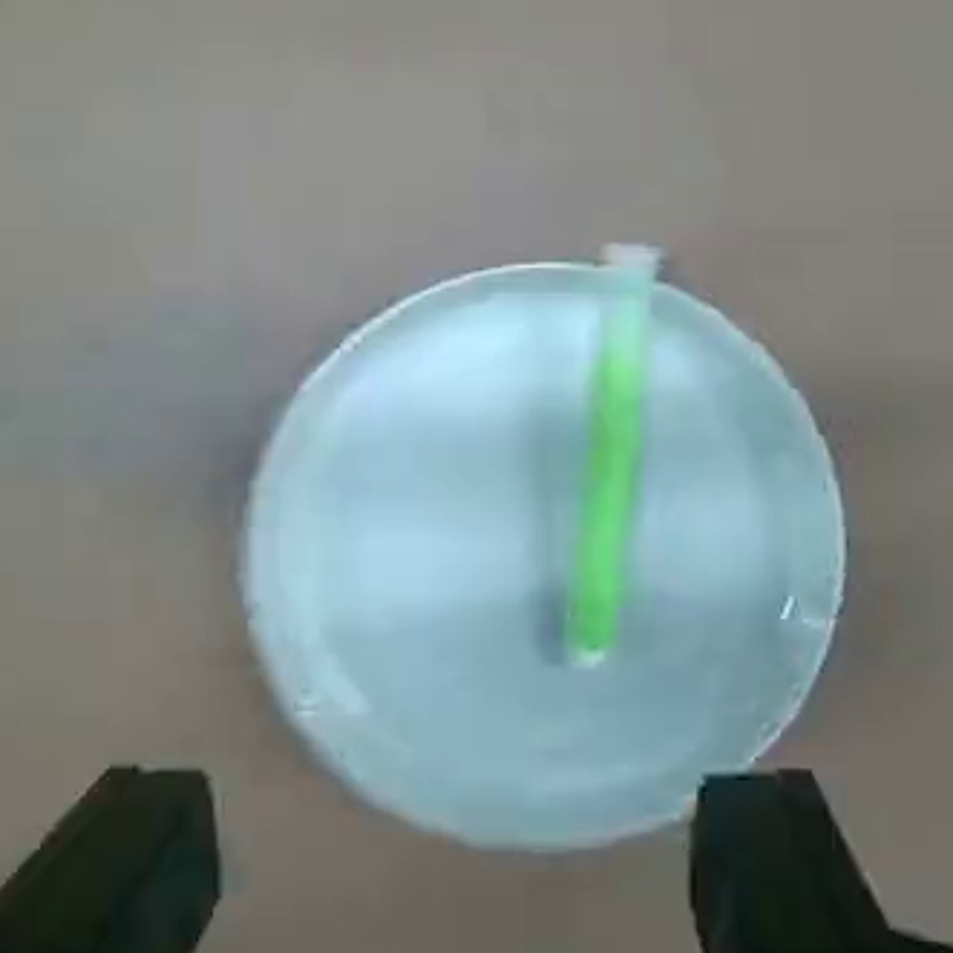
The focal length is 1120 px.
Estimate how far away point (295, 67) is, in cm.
34.3
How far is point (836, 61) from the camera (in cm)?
35.2
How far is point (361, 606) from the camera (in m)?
0.35
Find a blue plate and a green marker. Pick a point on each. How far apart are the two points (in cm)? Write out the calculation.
Blue plate: pixel (410, 580), depth ≈ 35.5 cm
Green marker: pixel (608, 464), depth ≈ 34.2 cm
Offset across the image ≈ 7.2 cm
Depth offset = 35.5 - 34.2 = 1.3 cm
Distance = √(offset across the image² + depth offset²) = √(7.2² + 1.3²) = 7.3 cm
